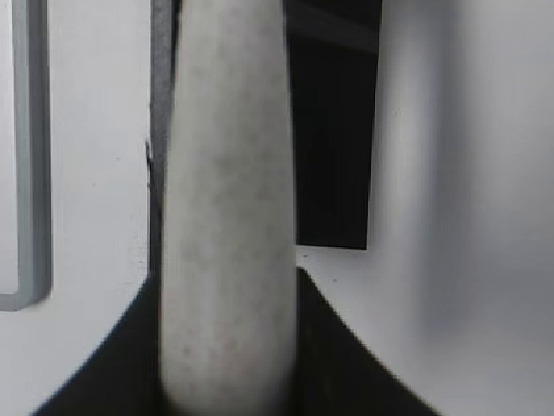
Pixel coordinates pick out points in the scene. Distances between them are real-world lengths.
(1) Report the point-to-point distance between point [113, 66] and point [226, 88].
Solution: 7.4 inches
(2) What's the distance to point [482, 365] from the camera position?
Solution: 10.2 inches
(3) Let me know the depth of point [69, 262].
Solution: 10.8 inches
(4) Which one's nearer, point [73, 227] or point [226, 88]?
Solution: Point [226, 88]
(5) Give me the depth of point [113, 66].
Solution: 10.1 inches
